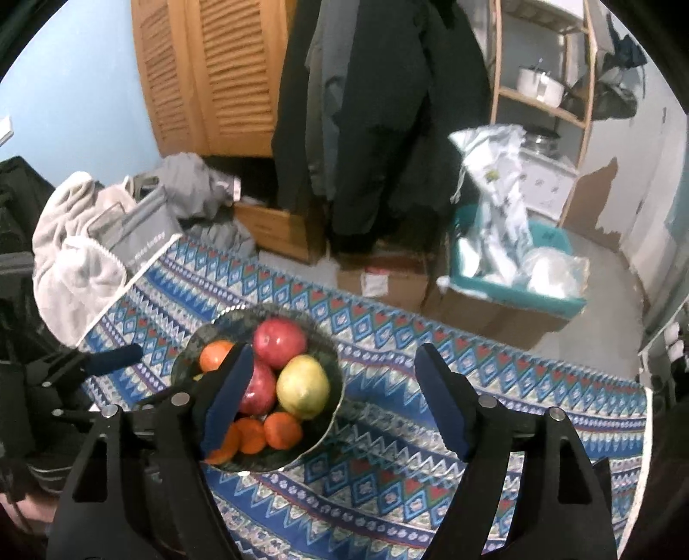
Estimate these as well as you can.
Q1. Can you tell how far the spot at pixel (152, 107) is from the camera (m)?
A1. ~0.744m

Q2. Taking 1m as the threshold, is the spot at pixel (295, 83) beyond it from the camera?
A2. nope

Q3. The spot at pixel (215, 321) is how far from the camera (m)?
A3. ~0.370m

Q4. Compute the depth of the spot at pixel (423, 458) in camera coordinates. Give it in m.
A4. ~0.251m

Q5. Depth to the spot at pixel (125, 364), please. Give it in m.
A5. ~0.162m

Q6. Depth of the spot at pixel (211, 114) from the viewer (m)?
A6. ~0.685m

